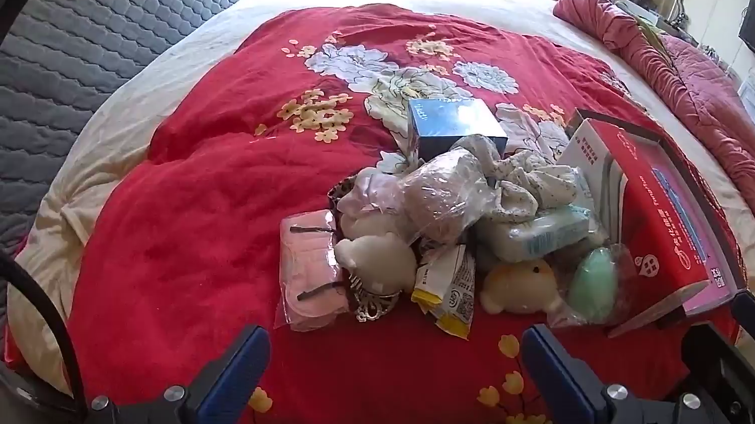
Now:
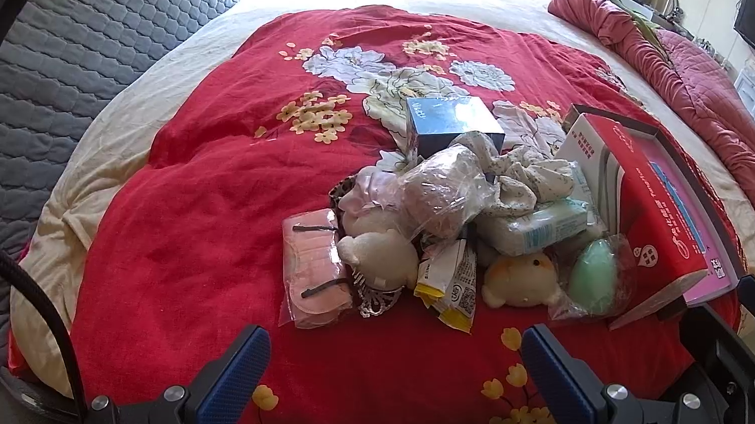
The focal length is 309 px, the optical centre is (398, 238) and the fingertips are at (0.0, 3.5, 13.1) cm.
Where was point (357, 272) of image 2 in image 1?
[354, 276]
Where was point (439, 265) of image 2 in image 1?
[437, 271]
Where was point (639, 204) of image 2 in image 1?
[642, 212]
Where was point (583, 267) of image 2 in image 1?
[583, 275]
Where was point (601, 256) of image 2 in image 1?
[601, 264]
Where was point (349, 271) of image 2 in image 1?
[346, 275]
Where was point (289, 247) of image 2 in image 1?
[286, 249]
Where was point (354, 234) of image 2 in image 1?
[352, 237]
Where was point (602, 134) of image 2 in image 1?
[605, 139]
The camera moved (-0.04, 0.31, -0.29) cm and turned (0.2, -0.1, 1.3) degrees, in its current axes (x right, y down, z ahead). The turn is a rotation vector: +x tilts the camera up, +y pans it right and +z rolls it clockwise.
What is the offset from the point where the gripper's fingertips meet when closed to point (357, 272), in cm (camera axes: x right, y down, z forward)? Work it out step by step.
Match in image 1: (354, 276)
Lens distortion: small
Without the rotation = (354, 276) rotated by (-0.2, 0.1, -1.3) degrees = (355, 278)
Parallax in y = 278 - 272 = 6 px, too small to triangulate
Depth ~ 19.0 cm
Right of the camera = (x - centre x) * depth / focal length = (357 - 398) * 19.0 / 309 = -2.5 cm
Down from the camera = (y - centre y) * depth / focal length = (272 - 238) * 19.0 / 309 = 2.1 cm
Offset = (right, down, depth) - fingertips = (-2.5, 2.1, 19.0) - (0.0, 3.5, 13.1) = (-2.5, -1.4, 5.9) cm
Between the fingers? no
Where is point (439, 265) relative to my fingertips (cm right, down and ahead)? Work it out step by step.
Match in image 1: (437, 271)
Lens distortion: small
Without the rotation = (437, 271) rotated by (-0.2, 0.1, -1.3) degrees = (438, 271)
Parallax in y = 271 - 265 = 6 px, too small to triangulate
Depth ~ 19.3 cm
Right of the camera = (x - centre x) * depth / focal length = (439 - 398) * 19.3 / 309 = 2.6 cm
Down from the camera = (y - centre y) * depth / focal length = (265 - 238) * 19.3 / 309 = 1.7 cm
Offset = (right, down, depth) - fingertips = (2.6, 1.7, 19.3) - (0.0, 3.5, 13.1) = (2.6, -1.8, 6.2) cm
Between the fingers? no
